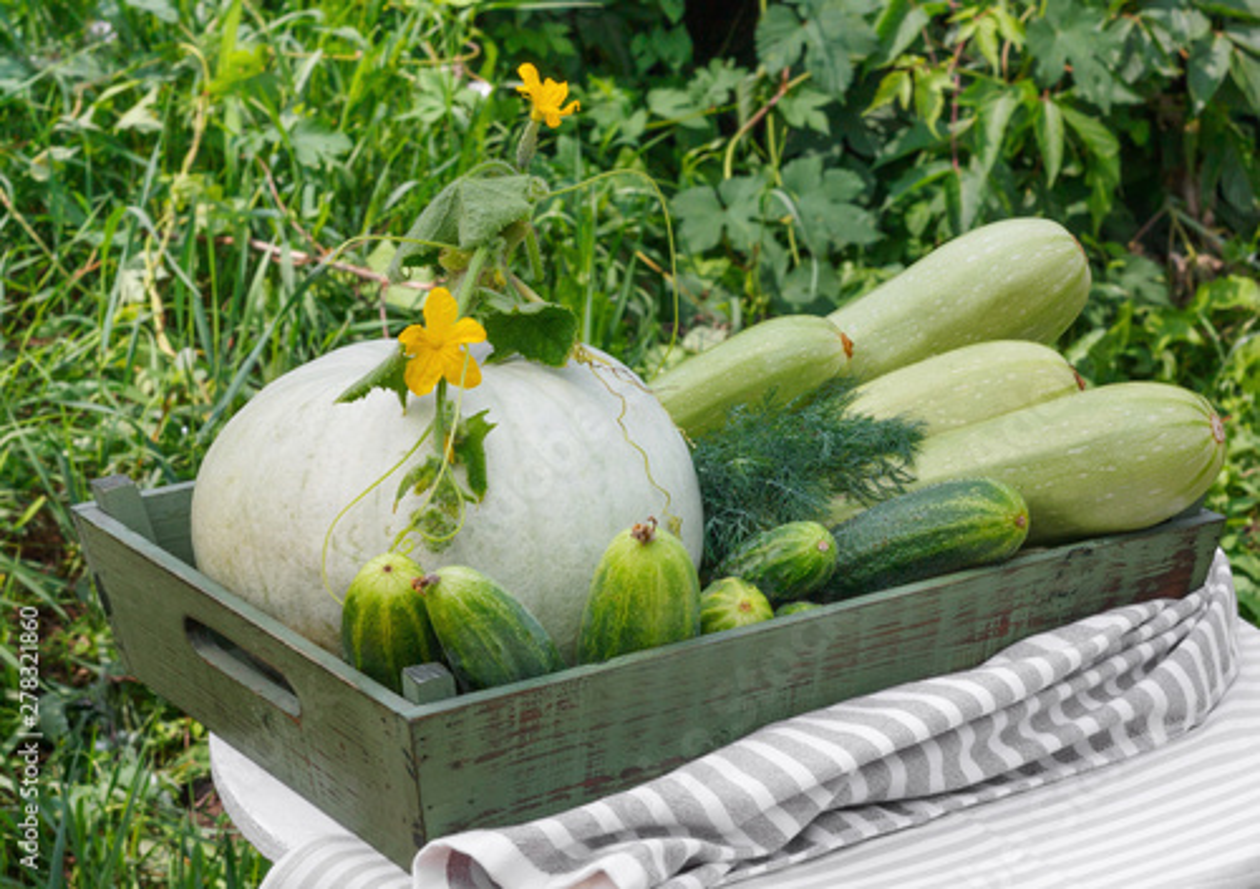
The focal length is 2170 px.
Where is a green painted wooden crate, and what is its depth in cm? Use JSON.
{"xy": [560, 708], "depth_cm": 103.3}
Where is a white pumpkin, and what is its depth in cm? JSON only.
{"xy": [500, 532], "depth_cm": 107.2}
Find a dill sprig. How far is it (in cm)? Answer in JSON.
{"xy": [797, 464], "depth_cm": 124.0}
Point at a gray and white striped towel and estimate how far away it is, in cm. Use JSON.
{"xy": [893, 781], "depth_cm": 108.3}
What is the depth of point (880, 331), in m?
1.35
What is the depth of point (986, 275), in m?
1.35
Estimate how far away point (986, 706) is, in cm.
111.2
